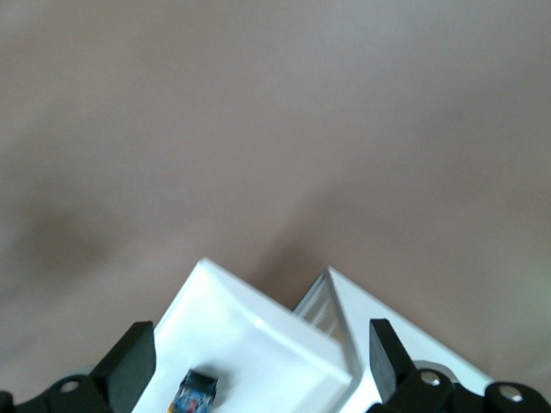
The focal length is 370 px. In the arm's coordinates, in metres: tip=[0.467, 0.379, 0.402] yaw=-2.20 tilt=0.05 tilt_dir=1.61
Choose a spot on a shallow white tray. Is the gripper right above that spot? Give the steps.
Shallow white tray: at (278, 369)
Spot straight below the gripper: (287, 193)
Gap right in the image ≈ -0.004 m
Gap up in the image ≈ -0.154 m
Image right, in the arm's axes = (cos(yaw), sin(yaw)) = (cos(-2.20), sin(-2.20)) = (-0.589, -0.808)
Image up, in the arm's axes = (-sin(yaw), cos(yaw)) = (0.808, -0.589)
Move = gap right · image right + gap up · image up = -0.004 · (-0.589, -0.808) + (-0.154) · (0.808, -0.589) = (-0.122, 0.094) m
Target = tip + move = (0.467, 0.379) + (-0.122, 0.094) = (0.345, 0.473) m
Distance to move = √((-0.122)² + 0.094²) = 0.154 m
Lined up (within 0.02 m)? 0.154 ≥ 0.02, so no
